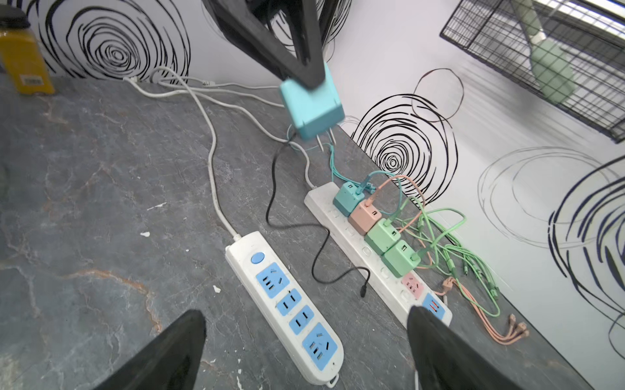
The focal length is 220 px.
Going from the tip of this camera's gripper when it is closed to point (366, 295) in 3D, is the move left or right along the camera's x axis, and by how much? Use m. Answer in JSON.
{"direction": "right", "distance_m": 0.098}

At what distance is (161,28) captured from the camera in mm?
495

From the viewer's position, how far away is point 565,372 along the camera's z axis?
412 millimetres

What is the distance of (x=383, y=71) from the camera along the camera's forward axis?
63.8 centimetres

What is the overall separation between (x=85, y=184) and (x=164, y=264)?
15.9 cm

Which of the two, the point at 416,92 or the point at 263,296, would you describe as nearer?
the point at 263,296

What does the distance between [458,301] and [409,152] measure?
36.3 cm

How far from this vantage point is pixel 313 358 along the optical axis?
0.244m

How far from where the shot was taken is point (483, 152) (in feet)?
1.651

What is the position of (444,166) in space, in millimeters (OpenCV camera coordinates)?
(359, -66, 566)

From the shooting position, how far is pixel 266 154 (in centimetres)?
48.5

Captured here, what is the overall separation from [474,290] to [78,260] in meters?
0.657

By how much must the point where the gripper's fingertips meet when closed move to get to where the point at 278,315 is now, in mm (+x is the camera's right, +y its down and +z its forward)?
(-34, 84, 163)

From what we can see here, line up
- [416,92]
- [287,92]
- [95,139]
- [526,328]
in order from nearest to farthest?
[287,92] → [95,139] → [526,328] → [416,92]

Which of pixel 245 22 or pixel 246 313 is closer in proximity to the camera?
pixel 245 22

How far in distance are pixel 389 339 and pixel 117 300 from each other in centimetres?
35.0

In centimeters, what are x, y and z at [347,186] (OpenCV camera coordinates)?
(7.5, -1.3, 39.2)

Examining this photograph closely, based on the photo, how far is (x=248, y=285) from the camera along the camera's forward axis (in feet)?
0.911

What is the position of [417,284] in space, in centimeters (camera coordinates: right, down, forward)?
(18.8, 14.3, 36.9)

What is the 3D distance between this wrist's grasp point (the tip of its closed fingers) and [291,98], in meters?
0.139

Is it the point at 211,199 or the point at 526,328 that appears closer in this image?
the point at 211,199

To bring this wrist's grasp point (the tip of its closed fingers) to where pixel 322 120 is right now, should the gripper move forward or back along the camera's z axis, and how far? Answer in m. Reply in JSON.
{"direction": "forward", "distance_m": 0.080}

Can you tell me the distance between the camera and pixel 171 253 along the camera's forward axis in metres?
0.285

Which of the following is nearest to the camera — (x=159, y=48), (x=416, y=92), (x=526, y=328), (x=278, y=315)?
(x=278, y=315)

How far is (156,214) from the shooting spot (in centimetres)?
30.9

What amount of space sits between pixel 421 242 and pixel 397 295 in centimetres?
19.6

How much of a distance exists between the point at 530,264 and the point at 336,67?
28.52 inches
